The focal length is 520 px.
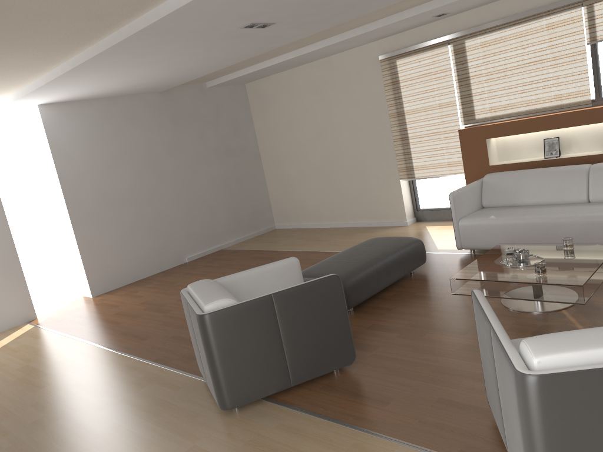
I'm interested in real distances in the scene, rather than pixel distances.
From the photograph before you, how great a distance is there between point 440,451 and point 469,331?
1.33 meters

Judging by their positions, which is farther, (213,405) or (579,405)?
(213,405)

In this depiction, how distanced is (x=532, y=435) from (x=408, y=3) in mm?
4617

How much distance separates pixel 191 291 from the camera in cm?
344

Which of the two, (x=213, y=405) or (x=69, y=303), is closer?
(x=213, y=405)

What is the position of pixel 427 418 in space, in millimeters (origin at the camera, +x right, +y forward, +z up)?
(649, 2696, -992)

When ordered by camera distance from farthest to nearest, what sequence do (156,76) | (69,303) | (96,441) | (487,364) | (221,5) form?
(69,303) > (156,76) > (221,5) > (96,441) > (487,364)

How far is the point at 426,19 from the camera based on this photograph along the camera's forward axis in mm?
5941

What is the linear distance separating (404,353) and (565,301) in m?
1.06

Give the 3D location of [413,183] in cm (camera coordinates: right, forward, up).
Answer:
(157, 729, 60)

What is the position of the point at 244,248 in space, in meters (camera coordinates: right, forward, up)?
(-0.87, 7.98, -0.35)

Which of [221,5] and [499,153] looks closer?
[221,5]

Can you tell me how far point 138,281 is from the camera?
23.8 ft

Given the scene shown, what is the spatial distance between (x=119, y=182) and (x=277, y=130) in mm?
2689

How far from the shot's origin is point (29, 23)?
3.42 metres

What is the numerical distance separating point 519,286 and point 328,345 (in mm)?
1355

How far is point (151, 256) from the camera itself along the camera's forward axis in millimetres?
7436

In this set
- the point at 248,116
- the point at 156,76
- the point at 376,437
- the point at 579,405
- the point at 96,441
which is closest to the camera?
the point at 579,405

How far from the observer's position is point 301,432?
279 centimetres

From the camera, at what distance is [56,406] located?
3.74 m

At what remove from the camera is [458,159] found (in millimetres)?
6487

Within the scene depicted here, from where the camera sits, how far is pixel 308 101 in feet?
25.9

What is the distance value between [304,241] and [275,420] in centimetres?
474
